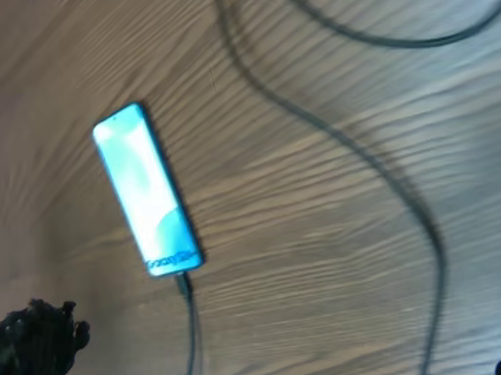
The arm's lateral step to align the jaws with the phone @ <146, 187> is fourteen centimetres to the left.
